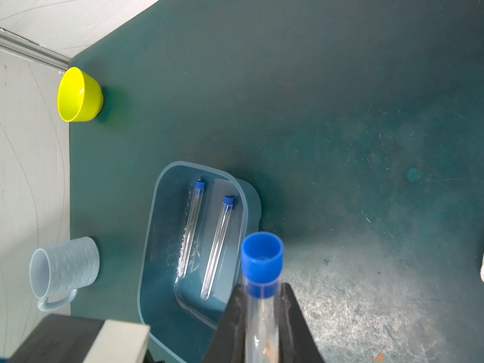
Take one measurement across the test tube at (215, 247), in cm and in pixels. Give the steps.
Physical size ≈ 16.6 cm
Endpoints: (203, 299), (229, 196)
Size in pixels = √((229 - 203)² + (299 - 196)²) = 106 px
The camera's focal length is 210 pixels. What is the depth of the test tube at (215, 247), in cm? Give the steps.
Distance = focal length · physical size / size in pixels = 210 · 16.6 / 106 = 32.9 cm
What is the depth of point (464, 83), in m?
0.22
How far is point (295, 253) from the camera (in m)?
0.29
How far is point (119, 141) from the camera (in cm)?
48.4
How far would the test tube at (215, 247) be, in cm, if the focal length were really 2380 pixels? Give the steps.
Distance = focal length · physical size / size in pixels = 2380 · 16.6 / 106 = 372.7 cm
